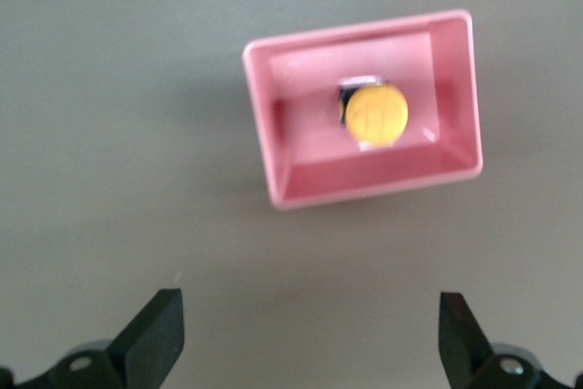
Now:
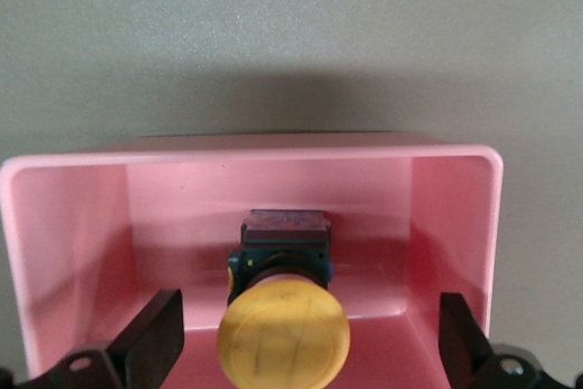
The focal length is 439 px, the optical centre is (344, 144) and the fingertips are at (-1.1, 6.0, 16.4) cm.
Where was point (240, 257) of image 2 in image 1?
[344, 93]
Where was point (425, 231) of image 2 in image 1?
[442, 80]
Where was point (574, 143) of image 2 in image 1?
[529, 19]
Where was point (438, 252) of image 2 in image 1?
[449, 90]
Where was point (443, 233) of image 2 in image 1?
[449, 75]
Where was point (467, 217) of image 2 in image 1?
[459, 57]
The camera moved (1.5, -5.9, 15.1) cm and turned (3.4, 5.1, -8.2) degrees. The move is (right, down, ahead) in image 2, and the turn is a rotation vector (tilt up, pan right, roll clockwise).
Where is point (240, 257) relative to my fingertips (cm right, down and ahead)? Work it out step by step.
Same point in image 1: (344, 93)
Lens distortion: small
Without the rotation = (344, 93) rotated by (-3.4, -5.1, 8.2) degrees = (310, 117)
Disparity in y = 117 − 257 = -140 px
Pixels from centre = 117 − 144 = -27 px
Depth = (focal length × move down − pixels from centre × move ahead) / disparity = (439 × (-5.9) − (-27) × 15.1) / (-140) = (-2590.1 − (-407.7)) / (-140) = -2182.4 / (-140) = 15.6 cm
Right of the camera = (x − centre x) × depth / focal length = (240 − 344) × 15.6 / 439 = -3.7 cm
Down from the camera = (y − centre y) × depth / focal length = (257 − 144) × 15.6 / 439 = 4.0 cm
Offset = (right, down, depth) − fingertips = (-3.7, 4.0, 15.6) − (-1.1, 6.0, 16.4) = (-2.6, -2.0, -0.8) cm
Between the fingers? no
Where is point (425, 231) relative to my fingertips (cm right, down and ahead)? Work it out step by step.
Same point in image 1: (442, 80)
Lens distortion: small
Without the rotation = (442, 80) rotated by (-3.4, -5.1, 8.2) degrees = (407, 119)
Disparity in y = 119 − 231 = -112 px
Pixels from centre = 119 − 144 = -25 px
Depth = (focal length × move down − pixels from centre × move ahead) / disparity = (439 × (-5.9) − (-25) × 15.1) / (-112) = (-2590.1 − (-377.5)) / (-112) = -2212.6 / (-112) = 19.8 cm
Right of the camera = (x − centre x) × depth / focal length = (425 − 344) × 19.8 / 439 = 3.7 cm
Down from the camera = (y − centre y) × depth / focal length = (231 − 144) × 19.8 / 439 = 3.9 cm
Offset = (right, down, depth) − fingertips = (3.7, 3.9, 19.8) − (-1.1, 6.0, 16.4) = (4.8, -2.1, 3.4) cm
Between the fingers? no
